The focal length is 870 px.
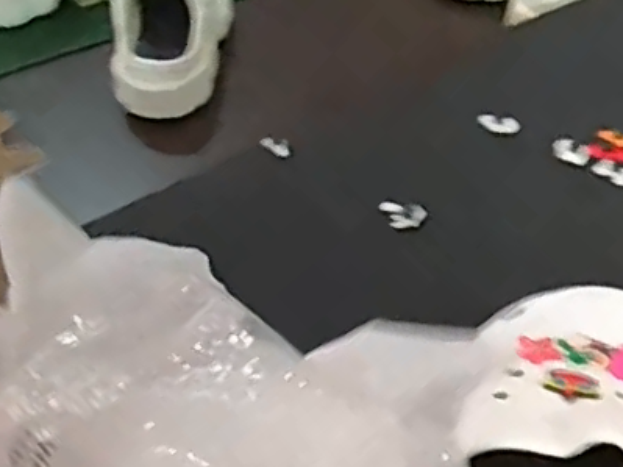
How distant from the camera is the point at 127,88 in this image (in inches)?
33.23

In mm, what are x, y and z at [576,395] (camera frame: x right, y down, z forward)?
(130, 78, 430)

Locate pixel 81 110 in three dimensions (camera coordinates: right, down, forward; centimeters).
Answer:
(-22.6, -12.2, 85.5)

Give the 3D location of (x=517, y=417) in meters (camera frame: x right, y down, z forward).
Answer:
(0.098, 0.087, 0.420)

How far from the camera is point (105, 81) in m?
0.87

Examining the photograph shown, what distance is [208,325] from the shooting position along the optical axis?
0.24 metres

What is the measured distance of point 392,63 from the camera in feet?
3.11

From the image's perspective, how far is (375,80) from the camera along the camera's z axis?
948 mm

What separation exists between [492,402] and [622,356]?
7.8cm

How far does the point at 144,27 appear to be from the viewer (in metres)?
0.89

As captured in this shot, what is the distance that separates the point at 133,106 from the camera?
85.9 cm

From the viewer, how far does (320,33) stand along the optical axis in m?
0.99

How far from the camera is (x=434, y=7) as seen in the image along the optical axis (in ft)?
3.52
